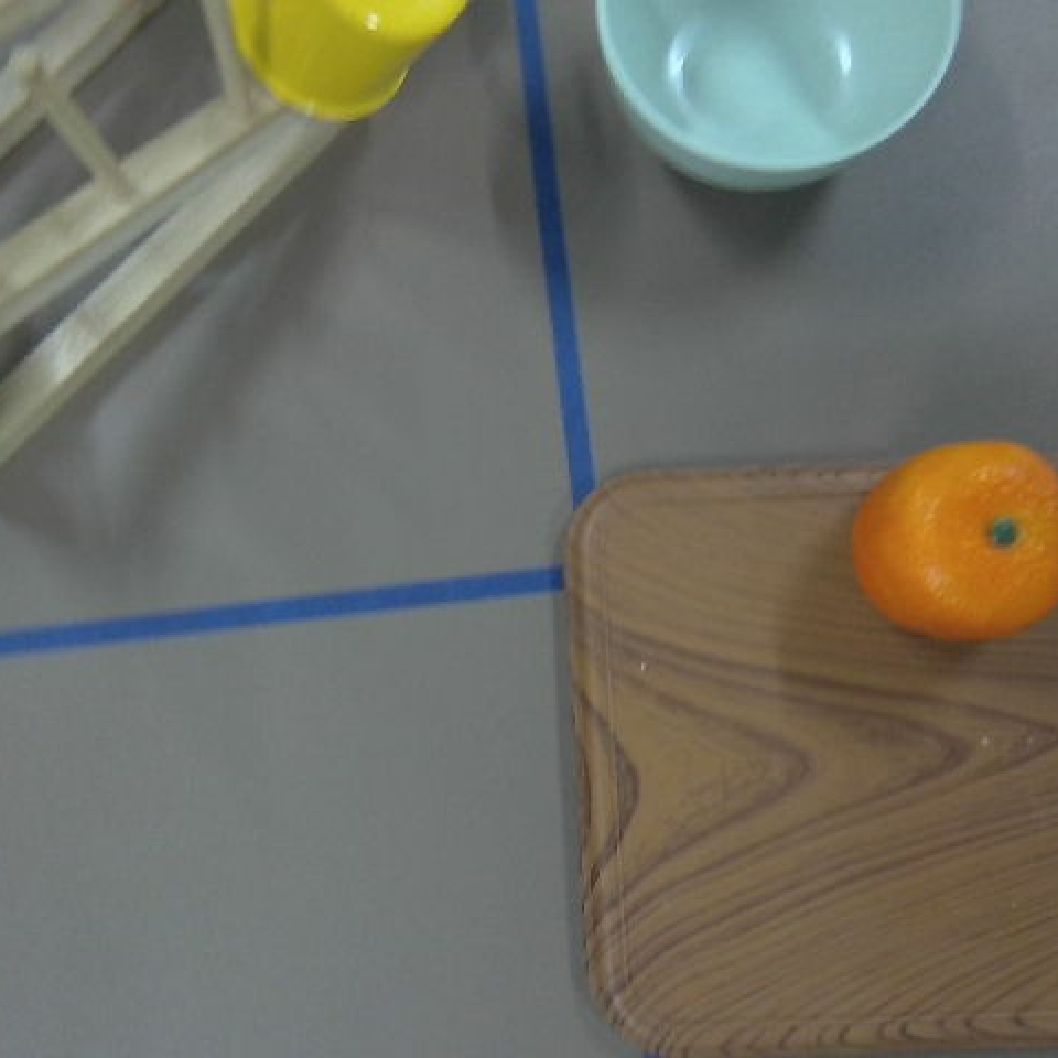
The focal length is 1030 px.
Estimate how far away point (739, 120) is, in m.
0.432
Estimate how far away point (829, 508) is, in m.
0.402
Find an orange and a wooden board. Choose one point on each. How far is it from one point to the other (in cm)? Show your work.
Orange: pixel (966, 538), depth ≈ 35.1 cm
Wooden board: pixel (869, 836), depth ≈ 38.4 cm
Gap across the image ≈ 11.3 cm
Depth gap = 38.4 - 35.1 = 3.3 cm
Distance = √(gap across the image² + depth gap²) = √(11.3² + 3.3²) = 11.8 cm
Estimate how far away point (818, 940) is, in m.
0.379
